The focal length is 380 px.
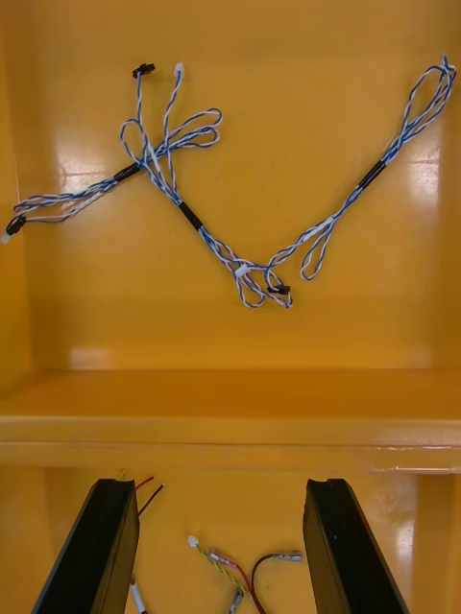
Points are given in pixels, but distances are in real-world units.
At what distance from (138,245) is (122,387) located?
0.306 feet

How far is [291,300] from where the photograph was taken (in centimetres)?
24.9

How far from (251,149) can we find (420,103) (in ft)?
0.345

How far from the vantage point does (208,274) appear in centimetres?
25.2

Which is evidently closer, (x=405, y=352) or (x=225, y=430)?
(x=225, y=430)

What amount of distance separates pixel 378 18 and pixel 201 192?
145 mm

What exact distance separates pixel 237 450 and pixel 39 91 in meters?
0.250

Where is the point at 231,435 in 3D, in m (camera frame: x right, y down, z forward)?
(0.005, 0.068, 0.201)

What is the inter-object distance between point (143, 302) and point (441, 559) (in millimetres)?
284

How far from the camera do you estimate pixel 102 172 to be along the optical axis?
0.245m

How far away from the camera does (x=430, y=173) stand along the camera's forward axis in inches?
9.18

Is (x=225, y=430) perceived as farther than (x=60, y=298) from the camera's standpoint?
No

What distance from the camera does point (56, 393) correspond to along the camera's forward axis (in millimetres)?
235

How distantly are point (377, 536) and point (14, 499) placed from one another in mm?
259

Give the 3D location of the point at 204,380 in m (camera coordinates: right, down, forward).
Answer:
(-0.012, 0.048, 0.248)

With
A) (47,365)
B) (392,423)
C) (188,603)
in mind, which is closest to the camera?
(392,423)

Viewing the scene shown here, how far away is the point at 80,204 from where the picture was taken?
24.8cm

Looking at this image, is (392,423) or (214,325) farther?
(214,325)

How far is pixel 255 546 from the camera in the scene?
281 mm

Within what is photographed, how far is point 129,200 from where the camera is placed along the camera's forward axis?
0.812 ft

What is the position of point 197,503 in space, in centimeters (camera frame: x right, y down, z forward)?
(-1.8, 14.5, 27.8)

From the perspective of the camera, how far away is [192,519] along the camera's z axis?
0.921 ft

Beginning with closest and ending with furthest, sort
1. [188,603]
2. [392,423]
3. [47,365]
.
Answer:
1. [392,423]
2. [47,365]
3. [188,603]
